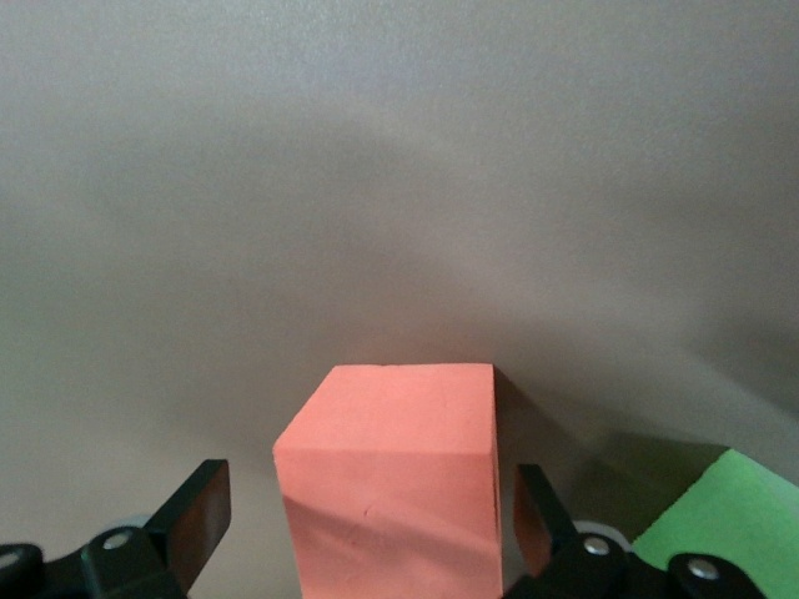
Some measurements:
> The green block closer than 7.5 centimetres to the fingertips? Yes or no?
No
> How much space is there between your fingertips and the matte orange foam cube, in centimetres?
4.5
